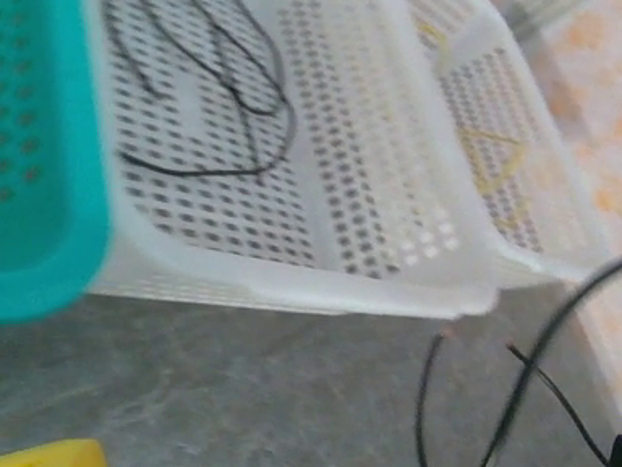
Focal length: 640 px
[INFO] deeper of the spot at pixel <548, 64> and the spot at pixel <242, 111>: the spot at pixel <548, 64>
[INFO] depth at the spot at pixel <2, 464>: 85 mm
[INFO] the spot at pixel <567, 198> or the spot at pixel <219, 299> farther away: the spot at pixel <567, 198>
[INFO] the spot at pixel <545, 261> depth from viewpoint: 452 mm
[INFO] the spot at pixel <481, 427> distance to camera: 496 mm
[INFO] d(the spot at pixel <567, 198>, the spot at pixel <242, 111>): 355 mm
